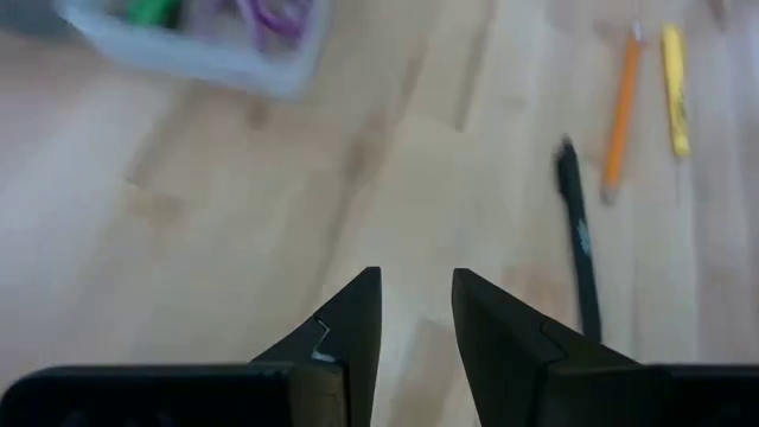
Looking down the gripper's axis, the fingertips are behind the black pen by 16.0 centimeters.
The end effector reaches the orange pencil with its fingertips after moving 15.6 centimeters to the right, 0.2 centimeters up and 17.6 centimeters forward.
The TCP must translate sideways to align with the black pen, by 11.5 centimeters to the right.
